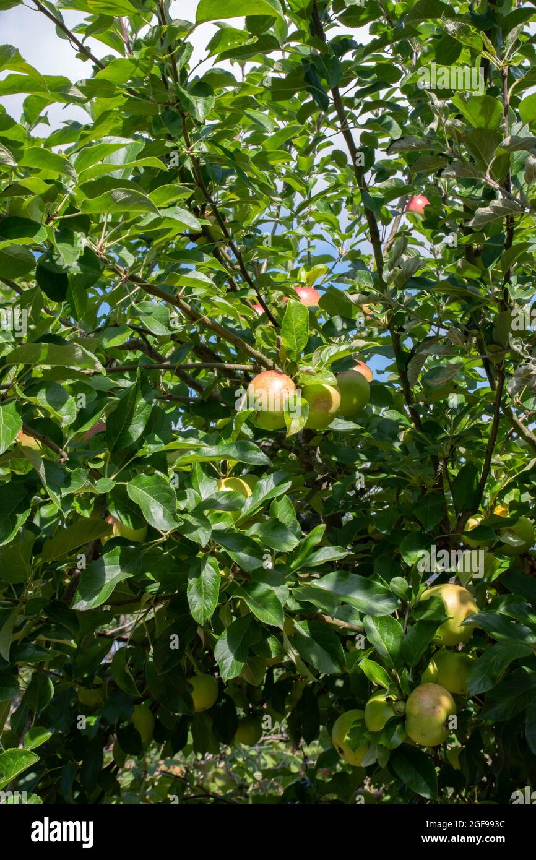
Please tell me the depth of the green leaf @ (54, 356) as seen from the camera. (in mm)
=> About 1133 mm.
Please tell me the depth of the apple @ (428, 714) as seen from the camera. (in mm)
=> About 1274 mm.
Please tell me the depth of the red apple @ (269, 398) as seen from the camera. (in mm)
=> About 1306 mm.
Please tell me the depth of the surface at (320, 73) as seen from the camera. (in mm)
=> About 1441 mm.
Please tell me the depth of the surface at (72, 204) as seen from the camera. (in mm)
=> About 1204 mm.
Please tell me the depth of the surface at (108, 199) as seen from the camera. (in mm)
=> About 1146 mm.
